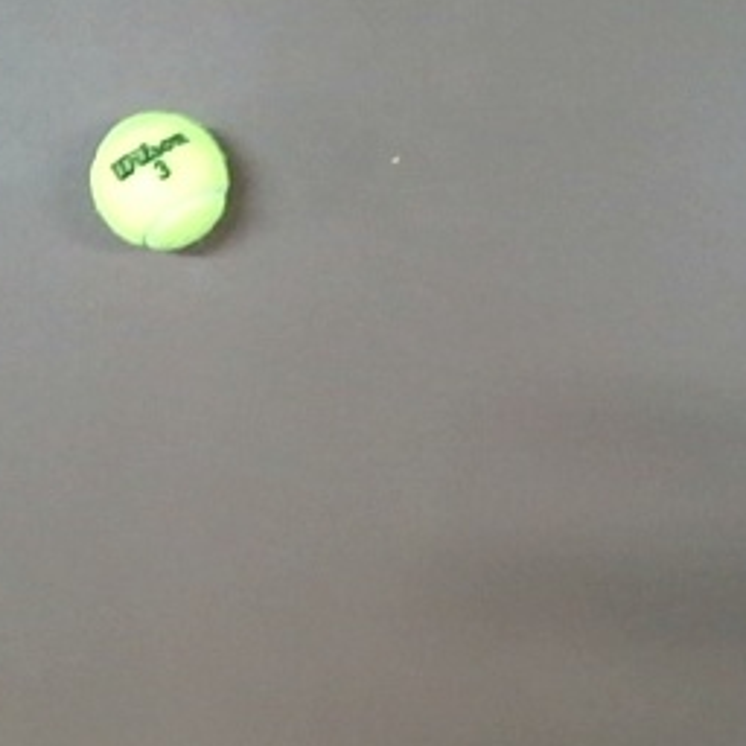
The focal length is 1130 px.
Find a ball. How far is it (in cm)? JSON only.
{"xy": [158, 173], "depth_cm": 54.6}
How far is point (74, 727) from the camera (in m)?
0.666
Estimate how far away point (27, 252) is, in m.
0.615
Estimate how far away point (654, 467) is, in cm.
63.3
